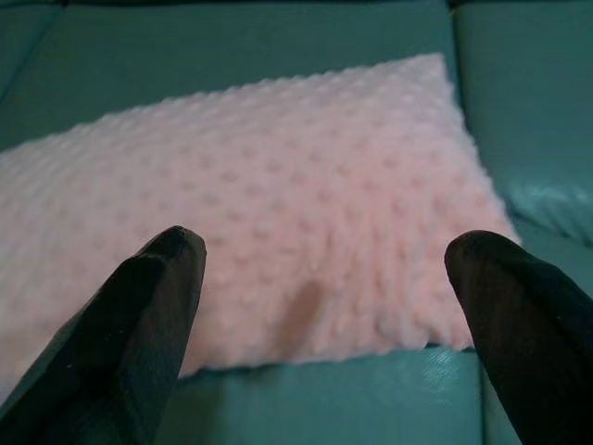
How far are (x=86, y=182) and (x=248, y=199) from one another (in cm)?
11.7

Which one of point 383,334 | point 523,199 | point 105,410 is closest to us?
point 105,410

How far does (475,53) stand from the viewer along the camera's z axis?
1.316 ft

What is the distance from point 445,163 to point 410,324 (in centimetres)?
9.7

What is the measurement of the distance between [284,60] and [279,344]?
1.068ft

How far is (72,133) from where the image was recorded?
0.932ft

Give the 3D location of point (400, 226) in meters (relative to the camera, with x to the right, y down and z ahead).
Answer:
(0.057, 0.005, 0.207)

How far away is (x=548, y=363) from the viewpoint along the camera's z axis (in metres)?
0.066

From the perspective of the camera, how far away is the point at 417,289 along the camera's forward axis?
201 millimetres

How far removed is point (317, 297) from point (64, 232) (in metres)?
0.165

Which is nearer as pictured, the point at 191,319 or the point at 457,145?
the point at 191,319

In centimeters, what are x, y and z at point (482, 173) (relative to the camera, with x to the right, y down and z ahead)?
(11.1, -2.7, 22.5)

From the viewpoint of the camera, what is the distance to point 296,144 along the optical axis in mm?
236

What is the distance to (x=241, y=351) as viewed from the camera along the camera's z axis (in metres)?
0.215

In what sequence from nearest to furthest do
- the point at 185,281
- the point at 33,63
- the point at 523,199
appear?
1. the point at 185,281
2. the point at 523,199
3. the point at 33,63

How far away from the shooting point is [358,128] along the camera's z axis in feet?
0.786

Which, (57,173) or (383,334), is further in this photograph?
(57,173)

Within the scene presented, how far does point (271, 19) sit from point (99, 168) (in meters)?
0.309

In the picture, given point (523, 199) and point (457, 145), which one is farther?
point (523, 199)

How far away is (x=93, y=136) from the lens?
10.79 inches

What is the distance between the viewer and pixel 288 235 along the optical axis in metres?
0.213

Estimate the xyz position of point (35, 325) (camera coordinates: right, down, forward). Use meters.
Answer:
(-0.158, 0.065, 0.226)
